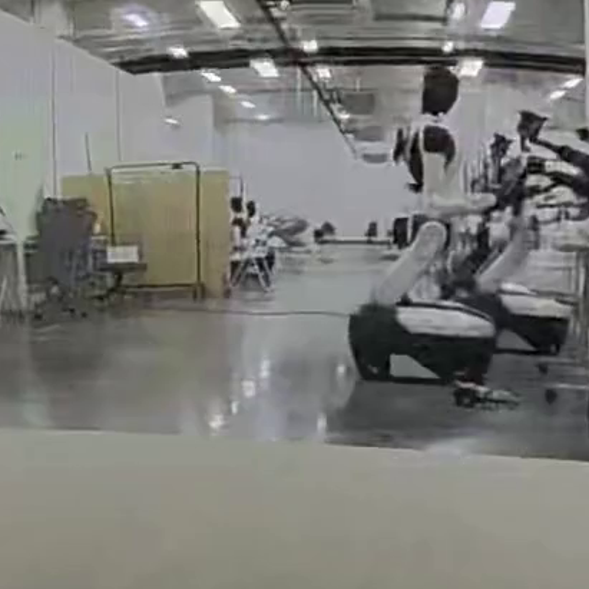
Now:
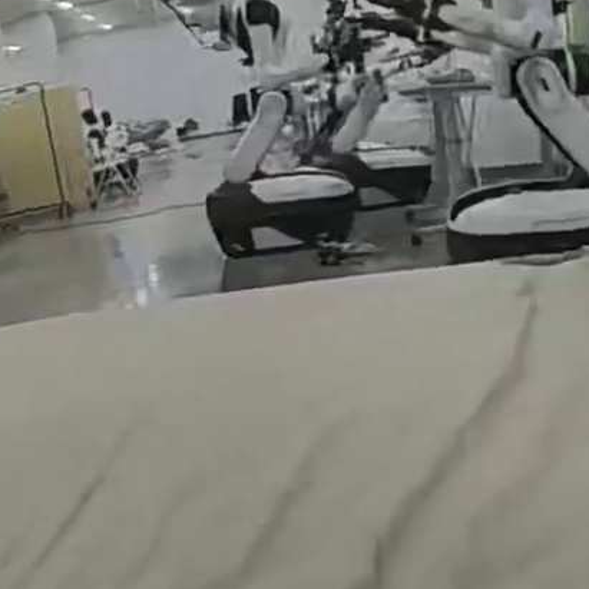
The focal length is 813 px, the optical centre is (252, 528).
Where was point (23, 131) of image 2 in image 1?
[172, 206]
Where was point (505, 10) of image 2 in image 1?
out of view
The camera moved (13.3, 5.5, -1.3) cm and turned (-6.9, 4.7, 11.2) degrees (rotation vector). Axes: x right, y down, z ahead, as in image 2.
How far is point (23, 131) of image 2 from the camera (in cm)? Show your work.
Match in image 1: (172, 206)
Lens distortion: too large to triangulate
Estimated depth ≈ 687.4 cm
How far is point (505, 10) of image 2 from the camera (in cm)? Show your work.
Match in image 1: out of view, so can't triangulate
Estimated depth ≈ 206.7 cm
